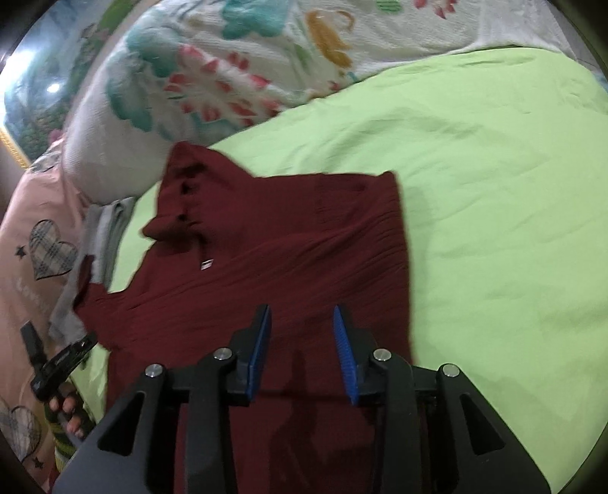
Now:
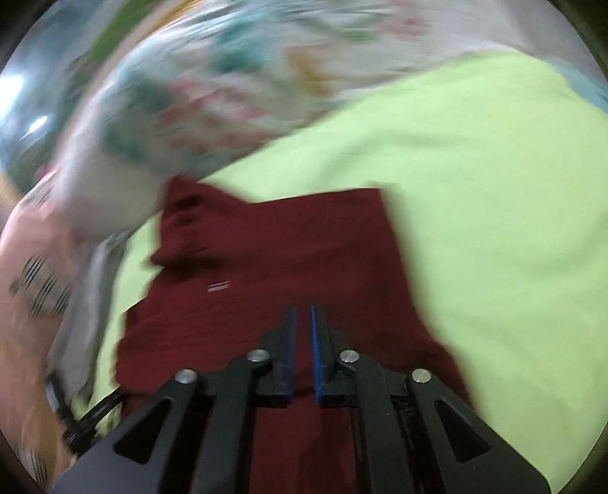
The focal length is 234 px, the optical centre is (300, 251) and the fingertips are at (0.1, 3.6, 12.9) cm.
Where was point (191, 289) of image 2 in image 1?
[186, 263]
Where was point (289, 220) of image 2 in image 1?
[293, 199]
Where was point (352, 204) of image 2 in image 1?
[361, 188]
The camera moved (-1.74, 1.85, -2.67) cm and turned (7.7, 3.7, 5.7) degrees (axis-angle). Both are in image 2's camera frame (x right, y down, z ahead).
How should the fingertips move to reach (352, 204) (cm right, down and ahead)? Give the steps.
Same point in image 1: (361, 188)
Lens distortion: small
Corrected for the turn = (361, 188) rotated by (-7.7, -3.7, -5.7) degrees = (339, 217)
Shift in x = 339 - 352 = -13 px
Pixels from centre = 339 - 300 = 39 px
Depth = (focal length * move right - pixels from centre * move ahead) / shift = (234 * (-1.74) - 39 * (-2.67)) / (-13) = (-407.16 - (-104.13)) / (-13) = -303.03 / (-13) = 23.3 cm
Right of the camera ≈ 5.3 cm
Down from the camera ≈ -4.8 cm
From the fingertips = (right, down, depth) - fingertips = (5.3, -4.8, 23.3) - (0.1, 3.6, 12.9) = (5.2, -8.4, 10.4) cm
Would closing now pinch that exact spot? no
